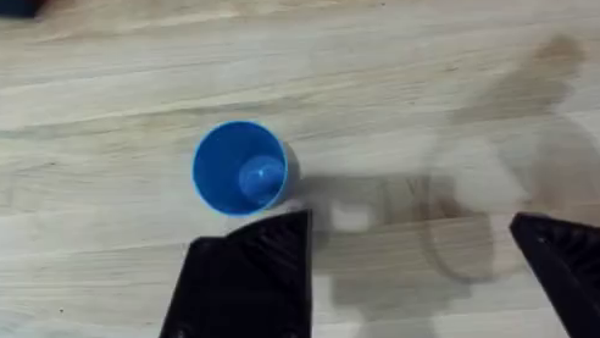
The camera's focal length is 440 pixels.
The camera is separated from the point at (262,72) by 47 cm.
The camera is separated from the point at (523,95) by 43 cm.
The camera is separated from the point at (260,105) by 46 cm.
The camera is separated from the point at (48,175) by 48 cm.
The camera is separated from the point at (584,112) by 43 cm.
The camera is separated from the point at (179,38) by 48 cm.
